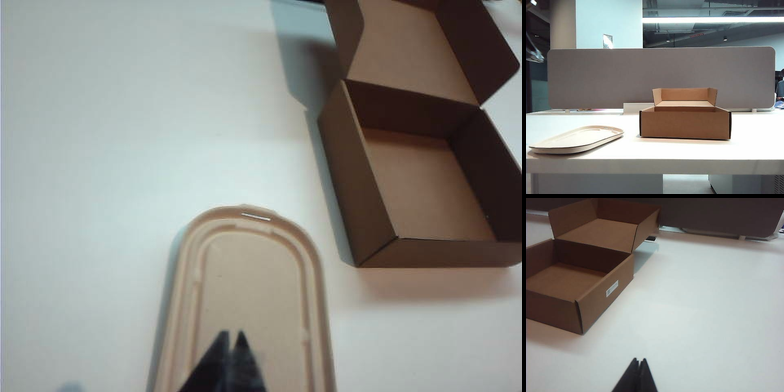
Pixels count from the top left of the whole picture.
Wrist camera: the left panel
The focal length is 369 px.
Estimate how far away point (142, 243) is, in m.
0.286
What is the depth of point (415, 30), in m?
0.517
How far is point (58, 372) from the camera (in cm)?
22.5
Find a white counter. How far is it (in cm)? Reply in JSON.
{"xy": [106, 122], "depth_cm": 33.4}
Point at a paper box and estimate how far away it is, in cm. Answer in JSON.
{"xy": [419, 174], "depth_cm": 44.3}
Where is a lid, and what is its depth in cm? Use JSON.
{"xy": [244, 303], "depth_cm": 28.7}
